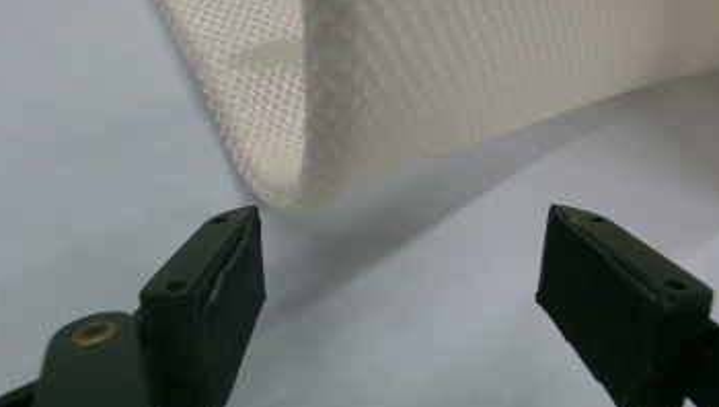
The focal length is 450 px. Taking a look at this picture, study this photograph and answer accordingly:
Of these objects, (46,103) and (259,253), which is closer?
(259,253)

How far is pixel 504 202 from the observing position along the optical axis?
0.18 meters

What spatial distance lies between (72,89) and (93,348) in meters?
0.14

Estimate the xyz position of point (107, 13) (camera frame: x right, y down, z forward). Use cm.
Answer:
(-10.3, -7.8, 18.1)

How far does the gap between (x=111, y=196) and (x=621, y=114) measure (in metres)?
0.23

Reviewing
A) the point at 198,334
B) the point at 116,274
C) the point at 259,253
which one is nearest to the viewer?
the point at 198,334

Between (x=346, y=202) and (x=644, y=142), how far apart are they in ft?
0.53

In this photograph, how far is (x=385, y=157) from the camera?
0.382 ft

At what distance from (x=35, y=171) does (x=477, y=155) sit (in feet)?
0.54

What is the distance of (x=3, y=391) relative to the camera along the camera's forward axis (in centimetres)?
11.5

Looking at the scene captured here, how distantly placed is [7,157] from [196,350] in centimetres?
12.5

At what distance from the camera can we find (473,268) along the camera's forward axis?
0.17 metres

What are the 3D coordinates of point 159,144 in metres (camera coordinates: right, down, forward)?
(-0.072, -0.021, 0.159)

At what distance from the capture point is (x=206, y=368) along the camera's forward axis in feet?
0.22

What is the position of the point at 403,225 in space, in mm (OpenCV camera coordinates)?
(17, 8, 167)

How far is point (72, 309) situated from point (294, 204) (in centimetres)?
7.1

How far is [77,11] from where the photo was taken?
0.584 feet

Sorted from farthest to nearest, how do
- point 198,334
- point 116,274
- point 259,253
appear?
point 116,274
point 259,253
point 198,334

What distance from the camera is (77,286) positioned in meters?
0.13

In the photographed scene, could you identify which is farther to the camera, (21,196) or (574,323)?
(21,196)

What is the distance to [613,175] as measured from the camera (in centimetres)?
20.6

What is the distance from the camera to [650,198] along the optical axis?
20.5 centimetres

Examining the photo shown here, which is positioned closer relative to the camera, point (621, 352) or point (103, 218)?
point (621, 352)
